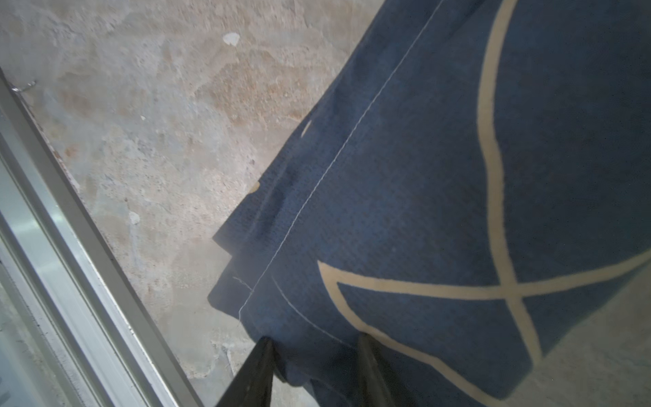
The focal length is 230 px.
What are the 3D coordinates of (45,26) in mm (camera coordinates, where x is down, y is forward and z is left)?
(-105, 143, 177)

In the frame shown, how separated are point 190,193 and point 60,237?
0.316 feet

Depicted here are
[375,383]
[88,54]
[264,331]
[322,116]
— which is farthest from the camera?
[88,54]

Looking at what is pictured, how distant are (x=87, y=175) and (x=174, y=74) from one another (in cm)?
8.3

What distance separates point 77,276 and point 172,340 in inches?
2.95

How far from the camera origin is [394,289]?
0.273 feet

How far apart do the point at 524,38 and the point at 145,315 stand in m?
0.219

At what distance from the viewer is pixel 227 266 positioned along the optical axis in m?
0.129

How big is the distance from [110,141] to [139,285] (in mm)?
85

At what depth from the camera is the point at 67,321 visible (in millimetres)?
142

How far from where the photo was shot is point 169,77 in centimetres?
13.4

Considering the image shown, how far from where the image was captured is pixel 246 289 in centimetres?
12.6

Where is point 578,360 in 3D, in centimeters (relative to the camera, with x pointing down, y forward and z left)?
(7.0, 11.2, -12.1)

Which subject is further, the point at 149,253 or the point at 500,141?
the point at 149,253

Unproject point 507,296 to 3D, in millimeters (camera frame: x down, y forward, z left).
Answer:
(29, 79, -61)

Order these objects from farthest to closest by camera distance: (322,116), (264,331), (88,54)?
1. (88,54)
2. (322,116)
3. (264,331)

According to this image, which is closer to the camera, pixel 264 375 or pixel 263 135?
pixel 264 375

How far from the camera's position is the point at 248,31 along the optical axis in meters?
0.129

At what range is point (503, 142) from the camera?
7.9 centimetres

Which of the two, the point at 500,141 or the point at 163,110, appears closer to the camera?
the point at 500,141

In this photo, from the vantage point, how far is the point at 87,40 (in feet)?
0.458

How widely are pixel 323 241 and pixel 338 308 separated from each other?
0.082ft

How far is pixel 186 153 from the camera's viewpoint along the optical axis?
13.3cm
